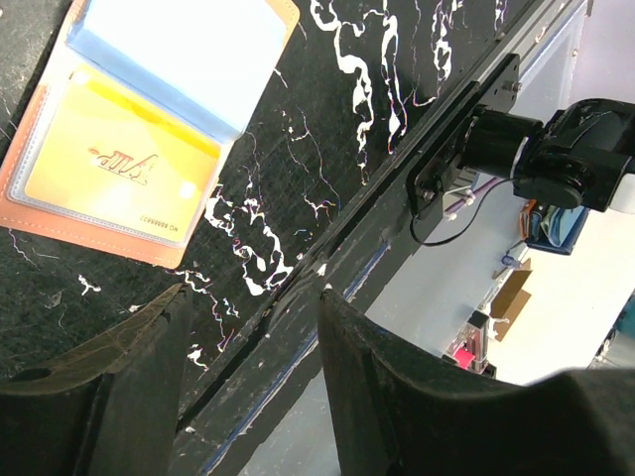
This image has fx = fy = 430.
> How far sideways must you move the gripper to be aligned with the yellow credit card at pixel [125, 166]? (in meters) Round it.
0.06 m to the left, more or less.
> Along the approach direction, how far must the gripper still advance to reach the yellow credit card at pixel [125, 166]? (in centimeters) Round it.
Something like 7 cm.
